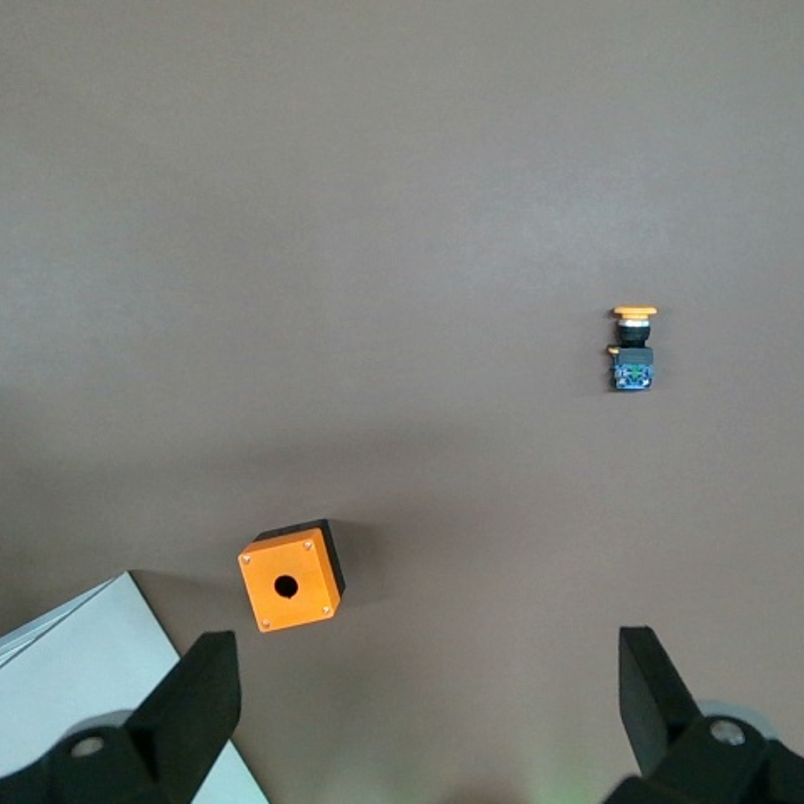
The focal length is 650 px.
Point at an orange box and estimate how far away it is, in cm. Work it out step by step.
Location: (290, 568)
Edge pixels: (246, 588), (339, 564)
Apparent size = √((339 − 246)² + (588 − 564)²) = 96 px
Actual size ≈ 8.6 cm
Distance from the camera = focal length × actual size ÷ apparent size = 650 × 8.6 ÷ 96 = 58.2 cm
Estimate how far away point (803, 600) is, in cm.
66.2
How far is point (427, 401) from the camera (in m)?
0.632
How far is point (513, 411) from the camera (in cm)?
63.3
